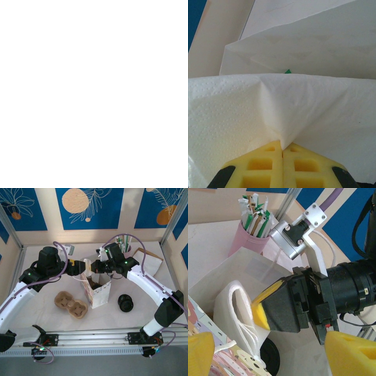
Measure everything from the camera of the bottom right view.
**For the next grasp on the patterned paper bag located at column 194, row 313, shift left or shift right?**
Left for the patterned paper bag located at column 194, row 313.

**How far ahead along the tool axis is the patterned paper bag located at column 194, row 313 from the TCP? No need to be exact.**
About 7 cm along the axis.

